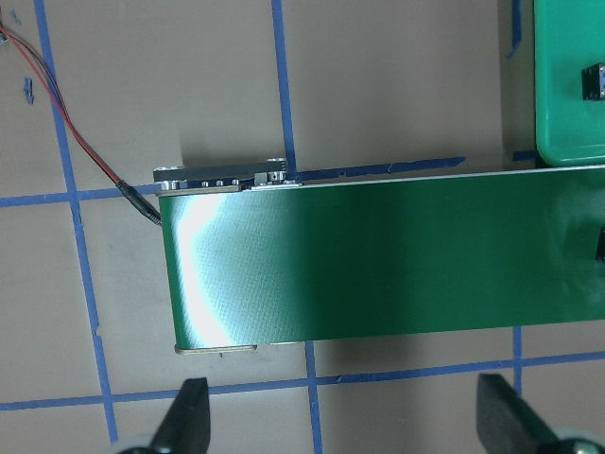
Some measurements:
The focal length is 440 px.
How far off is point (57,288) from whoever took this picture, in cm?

49.2 centimetres.

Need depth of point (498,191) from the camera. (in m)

Close to 0.406 metres.

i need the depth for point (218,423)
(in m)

0.521 metres.

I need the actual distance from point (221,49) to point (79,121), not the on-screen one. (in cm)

Roughly 16.8 centimetres in a straight line.

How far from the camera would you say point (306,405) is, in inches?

20.4 inches, roughly.

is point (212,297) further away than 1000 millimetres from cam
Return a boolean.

false

